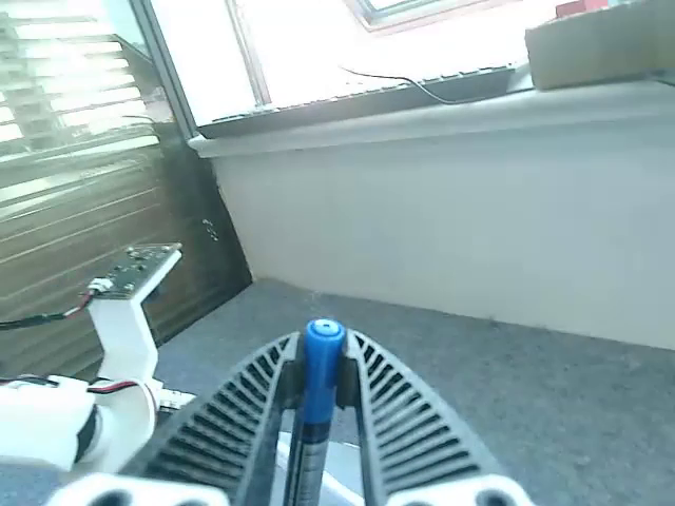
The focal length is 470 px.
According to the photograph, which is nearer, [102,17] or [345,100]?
[345,100]

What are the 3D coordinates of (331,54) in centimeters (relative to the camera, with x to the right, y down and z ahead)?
(-4.0, -44.4, 106.2)

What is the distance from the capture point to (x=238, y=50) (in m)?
0.866

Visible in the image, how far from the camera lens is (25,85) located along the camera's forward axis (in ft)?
2.101

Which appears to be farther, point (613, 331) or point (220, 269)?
point (220, 269)

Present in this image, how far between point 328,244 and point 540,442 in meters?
0.407

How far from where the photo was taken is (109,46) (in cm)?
72.0

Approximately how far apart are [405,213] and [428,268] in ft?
0.265

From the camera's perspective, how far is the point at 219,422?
0.302 ft

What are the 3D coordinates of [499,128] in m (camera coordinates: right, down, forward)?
(0.143, -0.120, 0.454)

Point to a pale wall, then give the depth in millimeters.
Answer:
(475, 232), 561 millimeters

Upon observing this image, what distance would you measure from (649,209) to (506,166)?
13.6 cm

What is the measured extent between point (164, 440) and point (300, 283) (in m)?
0.734

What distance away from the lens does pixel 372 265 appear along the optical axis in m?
0.689

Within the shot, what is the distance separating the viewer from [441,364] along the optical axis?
21.67 inches

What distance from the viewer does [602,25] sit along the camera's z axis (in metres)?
0.359

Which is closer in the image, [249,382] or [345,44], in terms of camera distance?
[249,382]

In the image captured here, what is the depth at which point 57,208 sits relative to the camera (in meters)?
0.677
